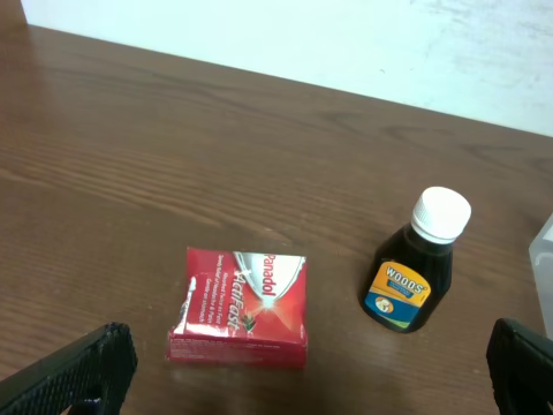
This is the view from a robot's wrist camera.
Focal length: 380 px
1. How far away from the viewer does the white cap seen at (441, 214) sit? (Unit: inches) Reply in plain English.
The z-distance from the camera to the white cap seen at (441, 214) is 8.2 inches.
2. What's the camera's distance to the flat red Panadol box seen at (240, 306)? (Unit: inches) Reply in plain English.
The flat red Panadol box seen at (240, 306) has a depth from the camera of 9.4 inches.
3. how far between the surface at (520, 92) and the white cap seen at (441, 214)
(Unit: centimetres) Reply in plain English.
The white cap seen at (441, 214) lies at a distance from the surface at (520, 92) of about 45.2 centimetres.
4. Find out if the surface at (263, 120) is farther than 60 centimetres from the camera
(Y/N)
N
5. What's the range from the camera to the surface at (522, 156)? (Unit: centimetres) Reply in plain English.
Measured from the camera, the surface at (522, 156) is 49.7 centimetres away.
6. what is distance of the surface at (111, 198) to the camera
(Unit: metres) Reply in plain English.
In this image, the depth of the surface at (111, 198) is roughly 0.350 metres.
